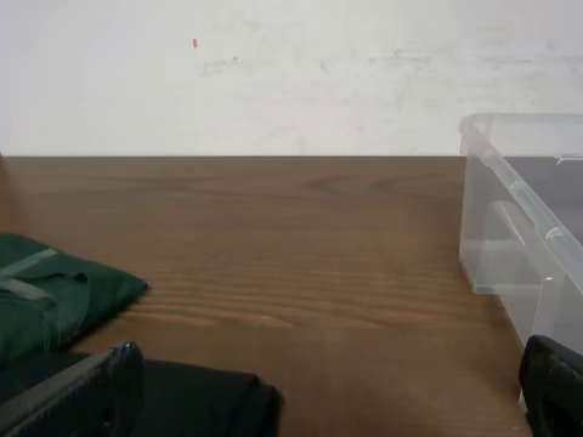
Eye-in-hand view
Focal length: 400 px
### Could you estimate how far the black garment seen at (201,395) is from the camera?
Depth: 22.8cm.

### Could you estimate how far pixel (577,368) is from the camera?
Depth: 7.1cm.

### Could you estimate how far pixel (355,79) is from the camera?
Depth: 55.1cm.

### Could you estimate how far pixel (15,312) is from the camera?
Depth: 29.5cm.

### Could you estimate how far pixel (456,52) is from the camera?
Depth: 51.0cm.

### Could you estimate how far pixel (295,84) is from the camera?
Depth: 56.8cm.

### Estimate how far from the lens pixel (329,107) is.
The camera is 57.7cm from pixel (329,107).

